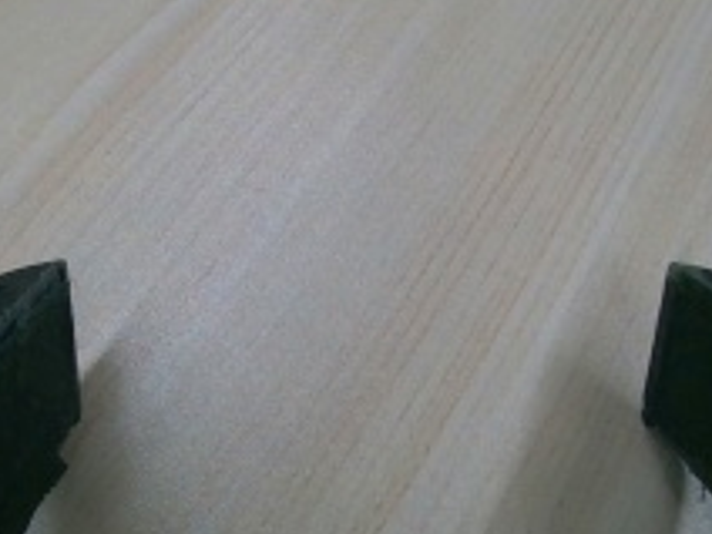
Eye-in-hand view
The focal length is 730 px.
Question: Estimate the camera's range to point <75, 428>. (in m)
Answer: The depth is 0.100 m.

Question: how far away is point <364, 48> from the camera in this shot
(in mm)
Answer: I'd say 137 mm.

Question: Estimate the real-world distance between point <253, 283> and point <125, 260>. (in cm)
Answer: 2.1 cm or so.

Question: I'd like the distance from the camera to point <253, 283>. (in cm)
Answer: The camera is 11.2 cm from point <253, 283>.

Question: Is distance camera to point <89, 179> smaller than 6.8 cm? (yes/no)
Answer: no

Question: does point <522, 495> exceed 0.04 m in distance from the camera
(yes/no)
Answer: yes

